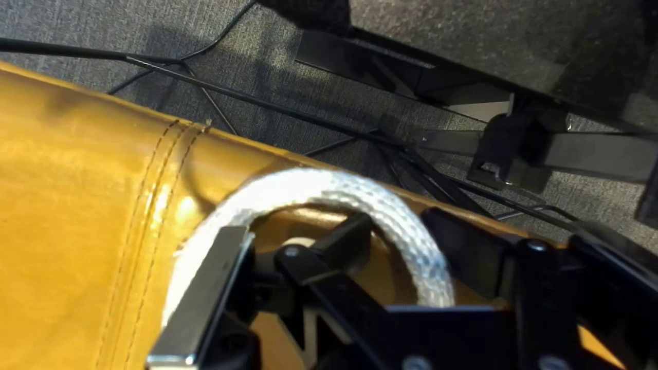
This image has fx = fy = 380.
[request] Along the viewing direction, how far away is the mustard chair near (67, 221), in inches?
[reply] approx. 6.1 inches
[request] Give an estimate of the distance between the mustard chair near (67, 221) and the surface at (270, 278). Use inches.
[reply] approx. 4.0 inches
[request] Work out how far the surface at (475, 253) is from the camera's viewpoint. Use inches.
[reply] approx. 5.2 inches
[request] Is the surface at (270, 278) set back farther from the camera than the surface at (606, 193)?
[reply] no
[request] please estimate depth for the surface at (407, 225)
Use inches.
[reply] approx. 5.8 inches
